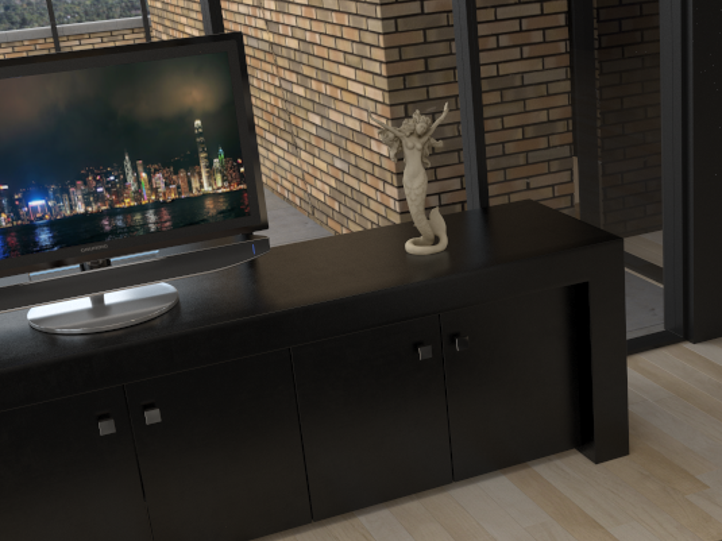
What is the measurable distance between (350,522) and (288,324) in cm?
71

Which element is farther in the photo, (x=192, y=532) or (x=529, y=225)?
(x=529, y=225)

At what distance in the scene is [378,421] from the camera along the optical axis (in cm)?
355

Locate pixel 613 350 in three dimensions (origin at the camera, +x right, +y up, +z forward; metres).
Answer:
(0.79, -0.25, 3.68)

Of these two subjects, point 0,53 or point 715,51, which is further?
point 715,51

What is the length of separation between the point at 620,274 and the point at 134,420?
150 cm

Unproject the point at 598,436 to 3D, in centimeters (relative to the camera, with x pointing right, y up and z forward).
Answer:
(76, -53, 374)

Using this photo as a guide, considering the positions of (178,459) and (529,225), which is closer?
(178,459)

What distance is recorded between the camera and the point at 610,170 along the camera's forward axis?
4.44 m

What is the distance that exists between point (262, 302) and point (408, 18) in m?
1.23

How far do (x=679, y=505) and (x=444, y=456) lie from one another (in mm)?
731

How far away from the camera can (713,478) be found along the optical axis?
11.8 ft

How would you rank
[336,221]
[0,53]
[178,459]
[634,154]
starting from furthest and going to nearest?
[634,154] → [336,221] → [0,53] → [178,459]

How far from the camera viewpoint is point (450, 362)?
359 centimetres

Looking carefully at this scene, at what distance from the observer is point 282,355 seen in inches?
134

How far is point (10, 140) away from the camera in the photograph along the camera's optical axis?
3.22 meters

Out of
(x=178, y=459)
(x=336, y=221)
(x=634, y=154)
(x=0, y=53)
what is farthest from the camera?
(x=634, y=154)

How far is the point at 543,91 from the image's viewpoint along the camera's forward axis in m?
4.25

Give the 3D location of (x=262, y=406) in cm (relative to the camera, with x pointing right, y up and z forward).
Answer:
(-28, -39, 341)

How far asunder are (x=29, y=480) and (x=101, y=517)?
226 mm

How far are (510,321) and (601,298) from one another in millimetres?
288

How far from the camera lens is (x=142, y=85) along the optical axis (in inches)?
130

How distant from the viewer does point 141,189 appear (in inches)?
132
